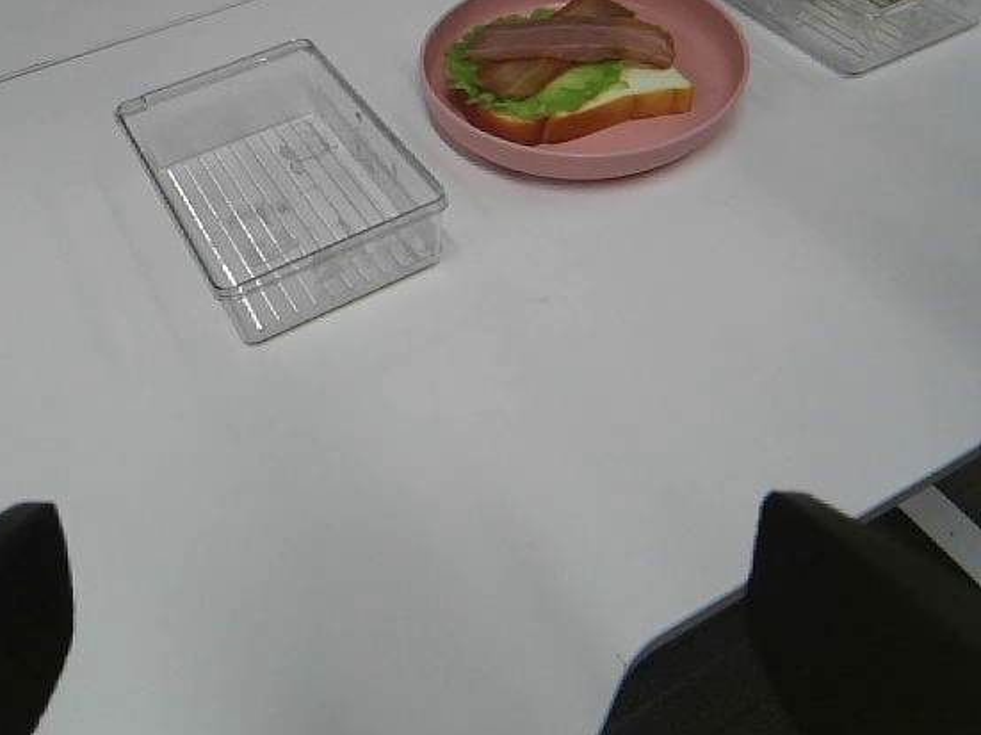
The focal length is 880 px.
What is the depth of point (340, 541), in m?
0.392
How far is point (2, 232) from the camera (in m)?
0.546
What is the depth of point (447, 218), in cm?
52.5
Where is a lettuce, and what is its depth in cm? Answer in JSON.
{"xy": [583, 80], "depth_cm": 55.3}
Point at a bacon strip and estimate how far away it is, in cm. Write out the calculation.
Pixel: (559, 38)
Edges: (476, 36), (672, 43)
Span in the image = sqrt((672 - 476)^2 + (43 - 36)^2) = 196 px
Real span: about 12.7 cm
Depth = focal length * real span / span in the image = 880 * 12.7 / 196 = 57.0 cm
